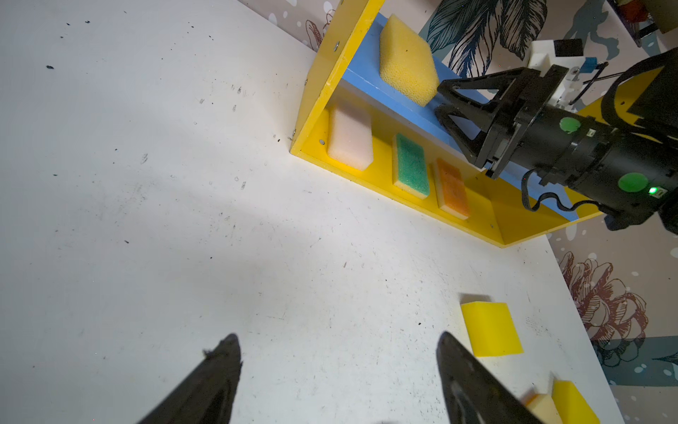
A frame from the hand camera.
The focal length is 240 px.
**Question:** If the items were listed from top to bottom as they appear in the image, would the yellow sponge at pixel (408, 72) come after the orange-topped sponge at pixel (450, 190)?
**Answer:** no

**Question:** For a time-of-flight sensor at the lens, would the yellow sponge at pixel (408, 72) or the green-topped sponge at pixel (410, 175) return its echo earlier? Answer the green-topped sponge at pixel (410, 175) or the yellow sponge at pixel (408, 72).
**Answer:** the yellow sponge

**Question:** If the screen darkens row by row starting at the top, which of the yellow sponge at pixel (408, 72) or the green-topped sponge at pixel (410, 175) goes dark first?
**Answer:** the yellow sponge

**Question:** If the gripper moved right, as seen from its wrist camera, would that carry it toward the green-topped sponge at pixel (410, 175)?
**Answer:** yes

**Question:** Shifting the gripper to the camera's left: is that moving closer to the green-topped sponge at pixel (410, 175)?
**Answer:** no

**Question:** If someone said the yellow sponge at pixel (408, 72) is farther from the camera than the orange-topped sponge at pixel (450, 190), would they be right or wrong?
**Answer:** wrong

